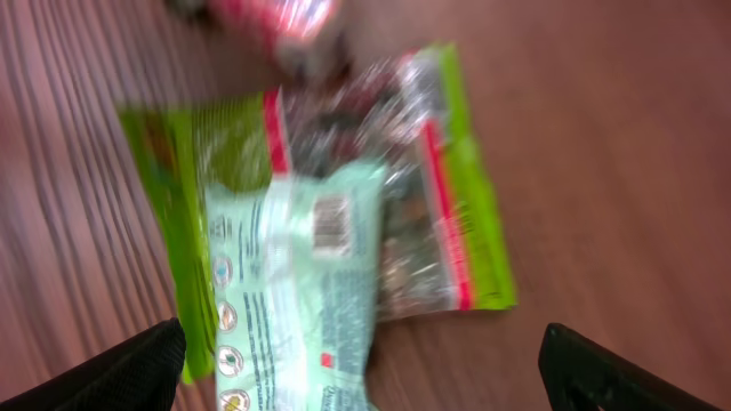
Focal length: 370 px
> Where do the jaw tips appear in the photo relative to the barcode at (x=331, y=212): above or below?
below
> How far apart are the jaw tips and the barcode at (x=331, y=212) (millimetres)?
about 66 millimetres
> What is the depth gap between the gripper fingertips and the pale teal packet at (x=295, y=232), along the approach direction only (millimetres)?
about 61 millimetres
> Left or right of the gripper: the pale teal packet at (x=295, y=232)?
left
